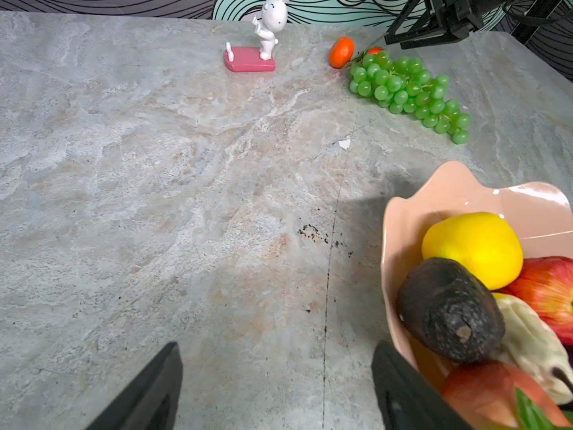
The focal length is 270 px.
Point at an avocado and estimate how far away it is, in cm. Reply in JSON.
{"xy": [450, 313], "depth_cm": 14.2}
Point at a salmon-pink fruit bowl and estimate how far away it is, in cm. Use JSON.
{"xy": [532, 206], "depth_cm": 25.8}
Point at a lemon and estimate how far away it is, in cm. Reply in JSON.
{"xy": [474, 239], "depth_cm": 20.1}
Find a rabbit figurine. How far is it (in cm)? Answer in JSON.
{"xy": [273, 21], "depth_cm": 36.6}
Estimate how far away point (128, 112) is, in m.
0.33
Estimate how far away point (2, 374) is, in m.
0.18
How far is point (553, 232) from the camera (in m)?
0.25
